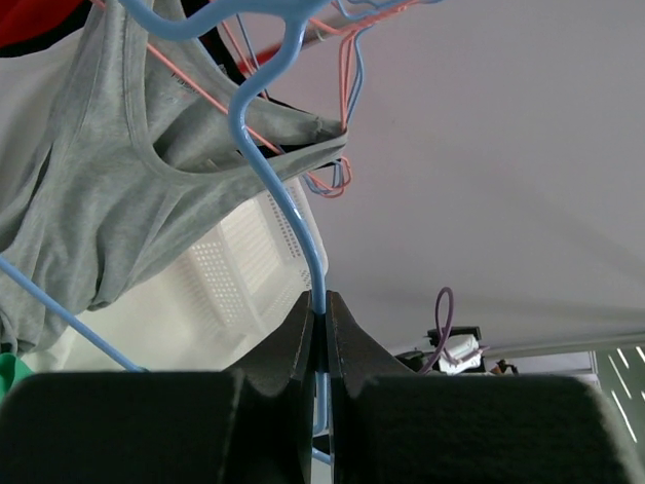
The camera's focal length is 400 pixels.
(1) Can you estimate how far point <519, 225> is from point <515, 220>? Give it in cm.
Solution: Around 1.7 centimetres.
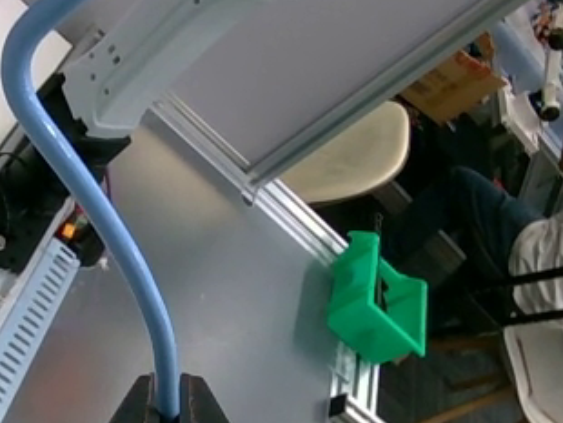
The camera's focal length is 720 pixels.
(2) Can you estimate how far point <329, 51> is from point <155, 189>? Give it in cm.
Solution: Around 27.0 centimetres.
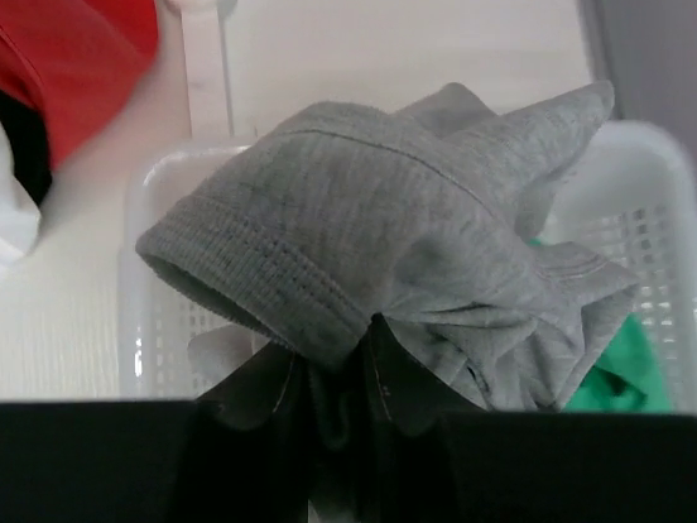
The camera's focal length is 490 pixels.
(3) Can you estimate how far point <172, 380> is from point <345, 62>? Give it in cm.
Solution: Around 28.7 centimetres.
